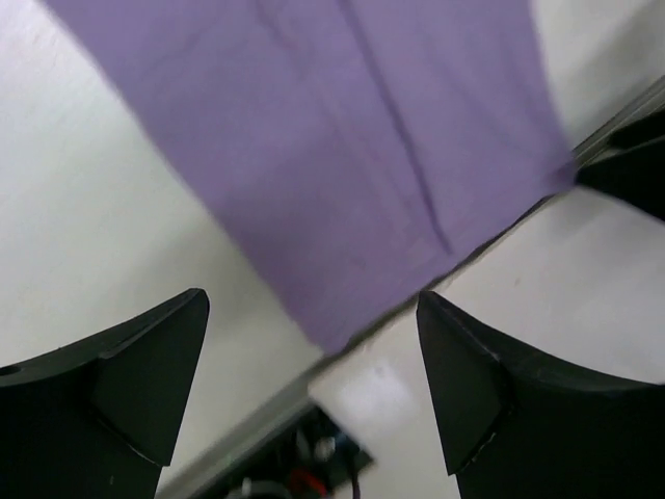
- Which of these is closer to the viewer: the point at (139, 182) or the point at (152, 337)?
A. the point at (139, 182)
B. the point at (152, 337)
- B
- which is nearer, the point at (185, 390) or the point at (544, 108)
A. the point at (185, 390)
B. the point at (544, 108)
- A
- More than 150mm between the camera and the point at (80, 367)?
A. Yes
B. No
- B
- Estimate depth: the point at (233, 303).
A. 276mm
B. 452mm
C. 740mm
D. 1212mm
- A
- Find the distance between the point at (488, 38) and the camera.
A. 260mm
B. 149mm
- A
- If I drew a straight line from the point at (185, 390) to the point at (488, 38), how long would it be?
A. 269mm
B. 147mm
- A
